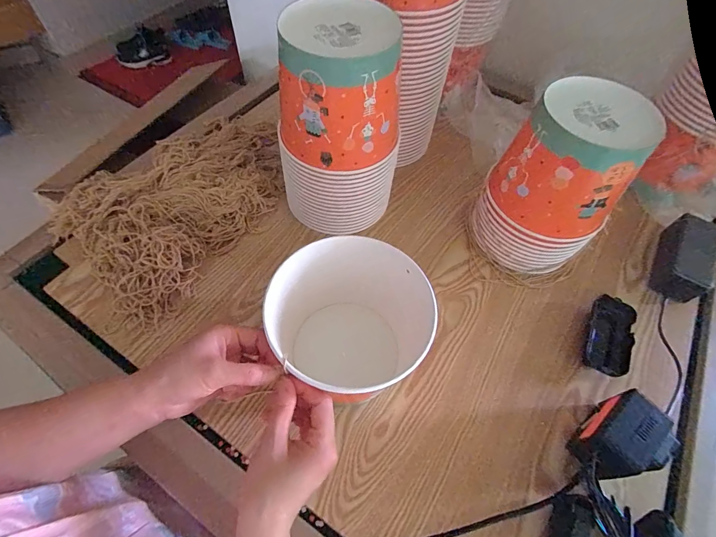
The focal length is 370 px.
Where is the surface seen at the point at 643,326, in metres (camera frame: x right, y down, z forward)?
(0.397, 0.081, 0.511)

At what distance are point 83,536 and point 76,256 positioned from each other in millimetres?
363

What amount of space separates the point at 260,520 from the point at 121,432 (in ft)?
0.472

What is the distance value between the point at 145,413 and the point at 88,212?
13.69 inches

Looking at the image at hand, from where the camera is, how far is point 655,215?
1.952ft

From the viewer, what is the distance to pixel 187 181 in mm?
535

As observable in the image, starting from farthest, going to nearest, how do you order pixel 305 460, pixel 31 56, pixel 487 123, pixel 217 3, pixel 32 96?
pixel 217 3
pixel 31 56
pixel 32 96
pixel 487 123
pixel 305 460

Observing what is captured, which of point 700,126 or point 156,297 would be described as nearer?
point 156,297

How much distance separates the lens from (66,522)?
287 mm

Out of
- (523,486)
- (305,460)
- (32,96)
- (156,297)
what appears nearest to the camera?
(305,460)

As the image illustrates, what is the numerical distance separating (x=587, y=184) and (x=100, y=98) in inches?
93.26

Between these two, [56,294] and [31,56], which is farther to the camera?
[31,56]

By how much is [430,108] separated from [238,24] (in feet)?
3.040

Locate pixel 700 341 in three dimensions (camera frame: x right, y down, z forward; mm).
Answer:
(470, 99, 503)

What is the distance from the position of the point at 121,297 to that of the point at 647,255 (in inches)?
30.19

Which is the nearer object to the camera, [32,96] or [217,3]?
[32,96]

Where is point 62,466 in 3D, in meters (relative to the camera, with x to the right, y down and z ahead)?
(-0.249, 0.168, 0.310)

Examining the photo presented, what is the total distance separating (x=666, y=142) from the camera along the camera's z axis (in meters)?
0.566

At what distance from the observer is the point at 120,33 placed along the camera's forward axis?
82.57 inches

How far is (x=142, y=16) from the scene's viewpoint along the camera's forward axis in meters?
2.068

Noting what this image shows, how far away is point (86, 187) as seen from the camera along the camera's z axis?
1.721 ft

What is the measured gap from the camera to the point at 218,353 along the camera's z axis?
0.318 metres

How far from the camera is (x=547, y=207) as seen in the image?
44.6cm
